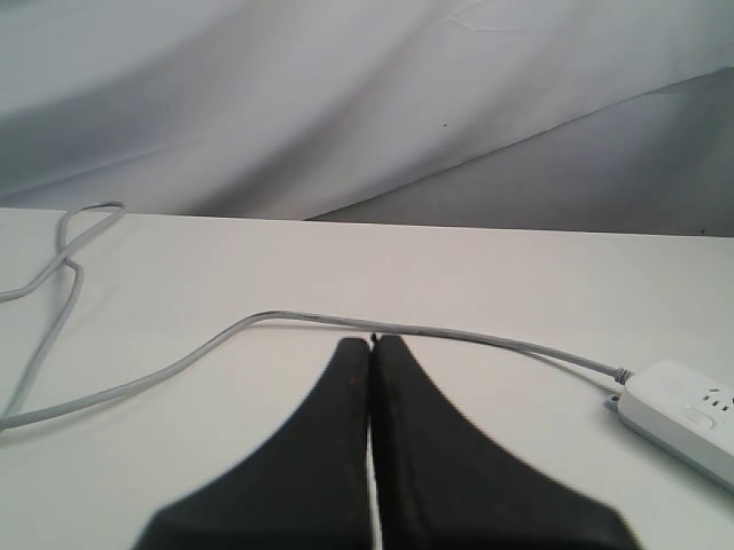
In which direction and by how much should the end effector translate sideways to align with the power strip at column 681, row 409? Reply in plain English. The lateral shift required before the jaws line up with the power strip at column 681, row 409 is 0.210 m right.
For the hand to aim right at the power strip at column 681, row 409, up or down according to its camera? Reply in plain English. To line up on the power strip at column 681, row 409, the camera view shows the gripper should go down.
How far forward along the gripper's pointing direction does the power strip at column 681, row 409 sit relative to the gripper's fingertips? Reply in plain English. The remaining forward travel before the fingers are even with the power strip at column 681, row 409 is 0.219 m.
